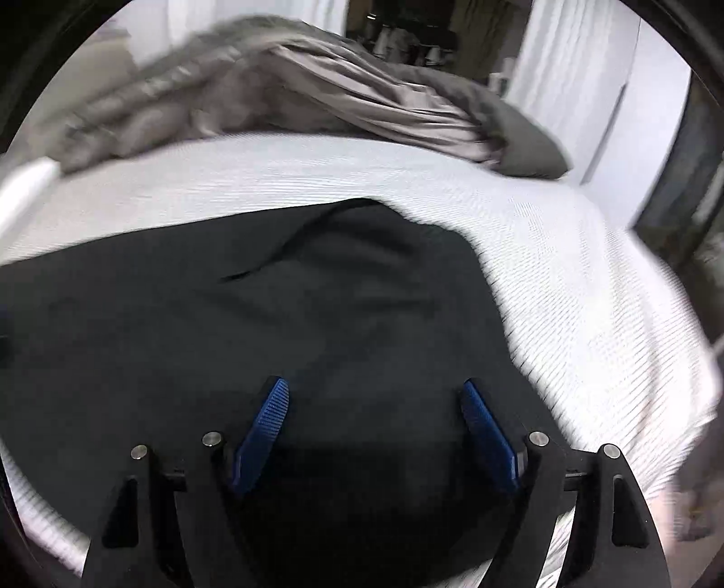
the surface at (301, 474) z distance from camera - 89 millimetres
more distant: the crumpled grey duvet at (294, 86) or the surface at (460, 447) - the crumpled grey duvet at (294, 86)
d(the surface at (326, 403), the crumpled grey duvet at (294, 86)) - 697 millimetres
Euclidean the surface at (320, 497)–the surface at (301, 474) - 11 millimetres
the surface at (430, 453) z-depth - 99 millimetres
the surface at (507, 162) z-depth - 515 millimetres
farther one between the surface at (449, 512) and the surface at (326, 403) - the surface at (326, 403)
